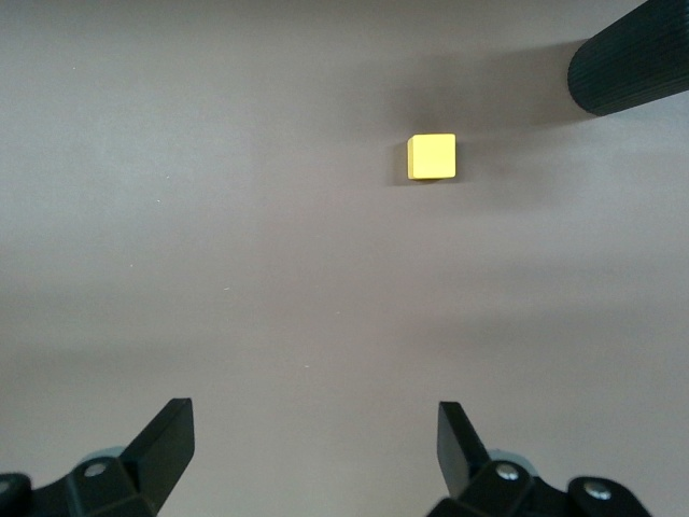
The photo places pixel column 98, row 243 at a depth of five hundred fifty-two millimetres.
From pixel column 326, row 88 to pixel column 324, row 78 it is thirteen millimetres.
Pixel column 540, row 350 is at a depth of five hundred seventy-two millimetres.
